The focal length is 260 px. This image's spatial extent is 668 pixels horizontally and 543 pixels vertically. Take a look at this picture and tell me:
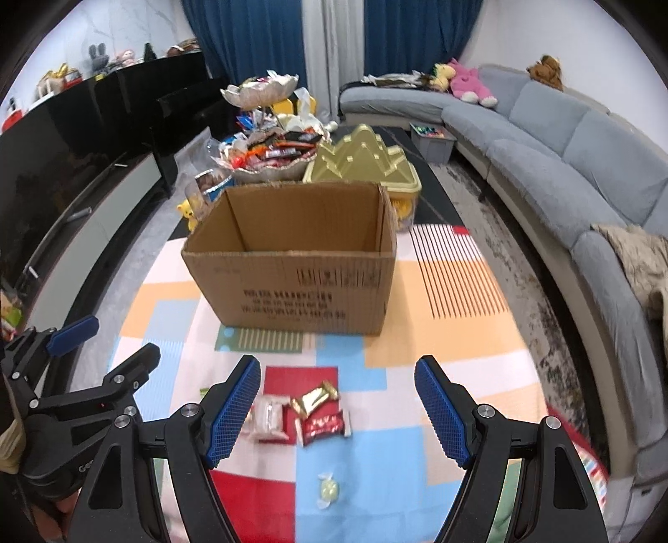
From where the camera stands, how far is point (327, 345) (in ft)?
1.112

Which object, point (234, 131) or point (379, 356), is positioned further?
point (234, 131)

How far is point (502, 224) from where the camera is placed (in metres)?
1.102

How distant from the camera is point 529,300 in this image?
81.6 centimetres

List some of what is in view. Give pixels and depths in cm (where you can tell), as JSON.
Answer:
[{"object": "open brown cardboard box", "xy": [301, 288], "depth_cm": 26.9}, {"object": "colourful patchwork mat", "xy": [418, 397]}]

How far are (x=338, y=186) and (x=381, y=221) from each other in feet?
0.242

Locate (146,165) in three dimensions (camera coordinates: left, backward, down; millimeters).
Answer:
(1200, -1151, -768)

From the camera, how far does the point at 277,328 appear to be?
1.122 feet

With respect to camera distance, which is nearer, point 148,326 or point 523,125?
point 148,326

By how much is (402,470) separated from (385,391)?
0.104 meters

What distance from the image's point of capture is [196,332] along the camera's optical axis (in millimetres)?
357

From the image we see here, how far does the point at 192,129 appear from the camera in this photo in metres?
1.472

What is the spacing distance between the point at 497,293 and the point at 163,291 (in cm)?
60.3

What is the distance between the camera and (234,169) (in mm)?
481

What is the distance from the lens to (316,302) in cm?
28.5

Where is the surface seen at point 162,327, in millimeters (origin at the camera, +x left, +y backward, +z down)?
(299, -361, 68)

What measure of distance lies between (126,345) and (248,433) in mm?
291

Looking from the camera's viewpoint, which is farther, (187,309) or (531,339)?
(531,339)
